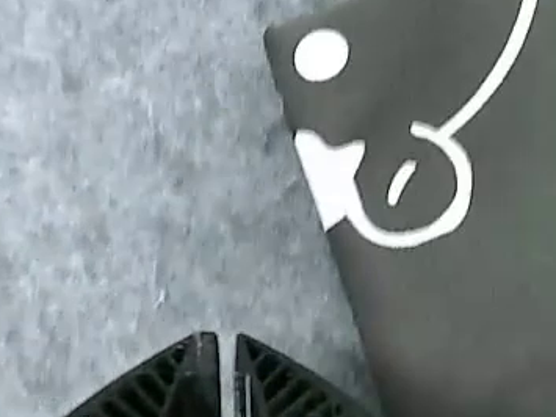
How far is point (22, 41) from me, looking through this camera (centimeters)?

Point (22, 41) sits about 15.6 centimeters away.

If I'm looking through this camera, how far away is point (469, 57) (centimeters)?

It's about 16.8 centimeters away.

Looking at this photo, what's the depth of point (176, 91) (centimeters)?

16.1 centimeters or so.

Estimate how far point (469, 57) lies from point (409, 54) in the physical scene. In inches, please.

Roughly 0.6 inches in a straight line.

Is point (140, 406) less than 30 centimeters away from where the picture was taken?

yes

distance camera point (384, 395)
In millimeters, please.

Estimated at 167 millimeters.

